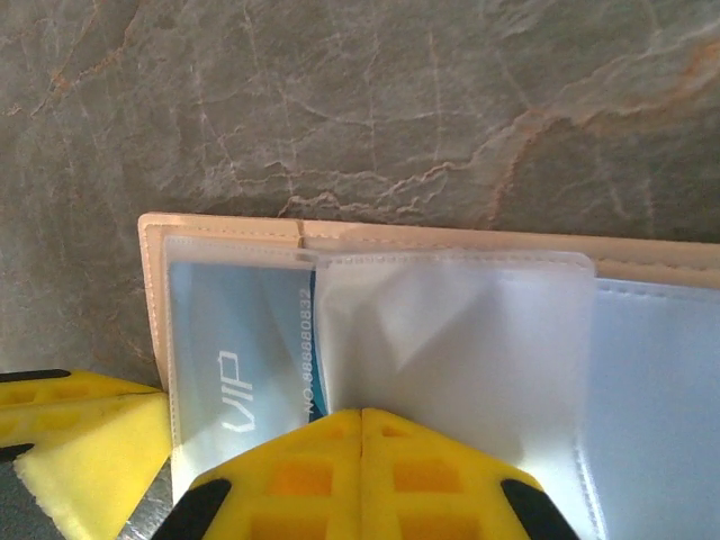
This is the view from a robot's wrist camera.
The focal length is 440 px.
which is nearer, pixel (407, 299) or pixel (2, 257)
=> pixel (407, 299)
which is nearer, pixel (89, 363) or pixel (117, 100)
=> pixel (117, 100)
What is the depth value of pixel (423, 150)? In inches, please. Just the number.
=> 3
